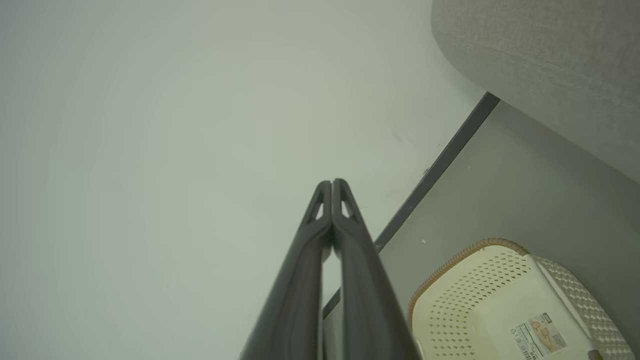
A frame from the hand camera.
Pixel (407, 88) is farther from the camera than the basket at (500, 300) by 0.098 metres.
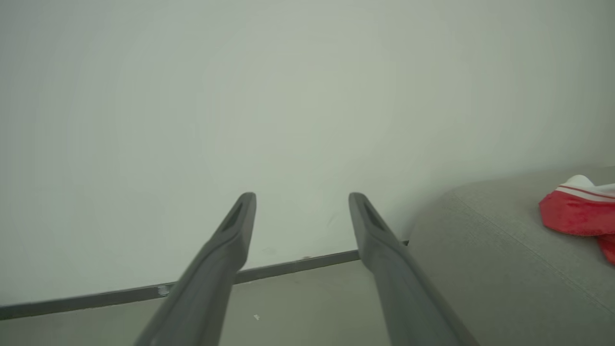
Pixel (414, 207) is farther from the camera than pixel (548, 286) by 0.361 metres.
